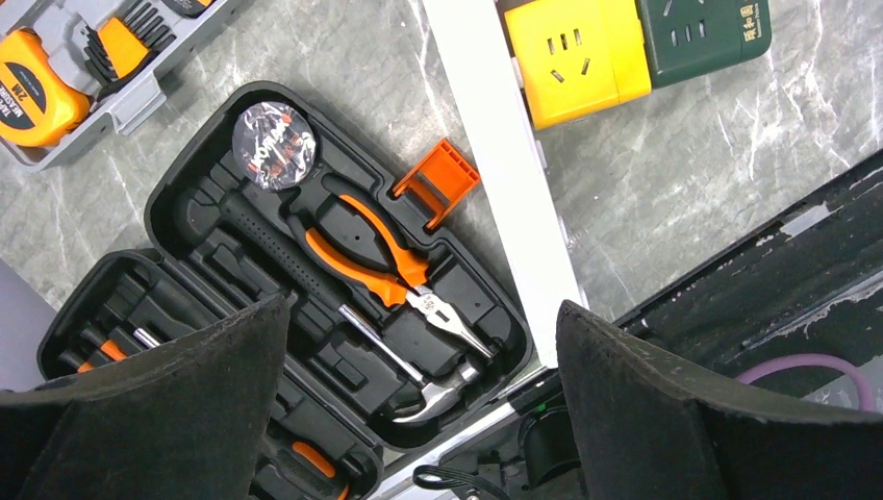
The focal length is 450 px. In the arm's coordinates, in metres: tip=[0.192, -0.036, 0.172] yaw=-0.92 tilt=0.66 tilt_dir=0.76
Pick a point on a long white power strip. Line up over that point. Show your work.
Long white power strip: pixel (464, 20)
Spot straight below the gripper: (448, 231)
Error right in the picture ≈ 0.008 m
Error up in the picture ≈ 0.107 m
Picture right, in the arm's axes = (cos(yaw), sin(yaw)) = (cos(-0.92), sin(-0.92)) = (0.606, -0.796)
Picture up, in the arm's axes = (-sin(yaw), cos(yaw)) = (0.796, 0.606)
Move = error right × picture right + error up × picture up = 0.008 × (0.606, -0.796) + 0.107 × (0.796, 0.606) = (0.090, 0.058) m
New position = tip + move = (0.192, -0.036) + (0.090, 0.058) = (0.282, 0.022) m
Length of the move = √(0.090² + 0.058²) = 0.107 m
Lined up already (within 0.02 m)? 0.107 ≥ 0.02, so no
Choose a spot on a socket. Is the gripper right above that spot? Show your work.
Socket: pixel (706, 35)
Spot straight below the gripper: (448, 231)
Error right in the picture ≈ 0.125 m
Error up in the picture ≈ 0.105 m
Picture right, in the arm's axes = (cos(yaw), sin(yaw)) = (cos(-0.92), sin(-0.92)) = (0.606, -0.796)
Picture up, in the arm's axes = (-sin(yaw), cos(yaw)) = (0.796, 0.606)
Move = error right × picture right + error up × picture up = 0.125 × (0.606, -0.796) + 0.105 × (0.796, 0.606) = (0.159, -0.036) m
New position = tip + move = (0.192, -0.036) + (0.159, -0.036) = (0.351, -0.072) m
Length of the move = √(0.159² + (-0.036)²) = 0.163 m
Lined up (within 0.02 m)? 0.163 ≥ 0.02, so no
